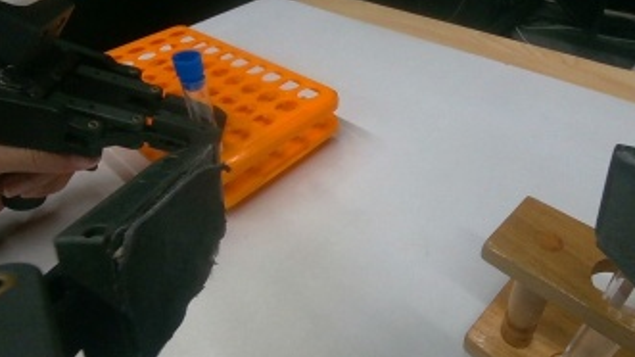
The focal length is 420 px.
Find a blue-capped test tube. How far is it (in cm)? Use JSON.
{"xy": [188, 64], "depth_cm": 22.7}
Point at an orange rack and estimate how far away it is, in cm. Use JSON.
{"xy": [279, 106], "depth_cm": 31.5}
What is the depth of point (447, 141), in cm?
34.1
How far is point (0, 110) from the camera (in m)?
0.206
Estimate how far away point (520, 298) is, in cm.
17.3
